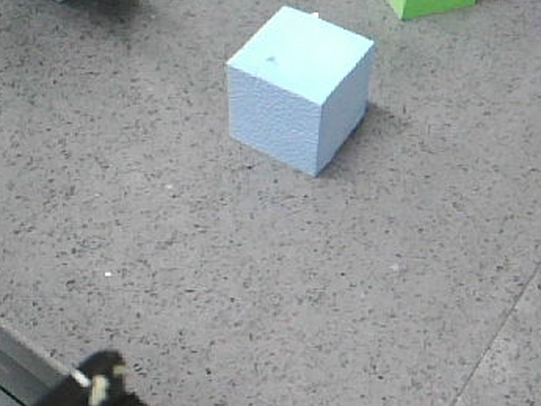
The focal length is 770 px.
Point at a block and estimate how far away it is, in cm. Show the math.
Position in the image: (297, 77)
Opposite edges: (265, 151), (327, 23)
Span in pixels = √((327 - 265)² + (151 - 23)²) = 142 px
Actual span ≈ 8.1 cm
Depth = focal length · actual span / span in pixels = 770 · 8.1 / 142 = 43.9 cm
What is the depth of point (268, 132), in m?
0.439
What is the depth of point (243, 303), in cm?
38.8
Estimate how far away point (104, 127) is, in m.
0.458
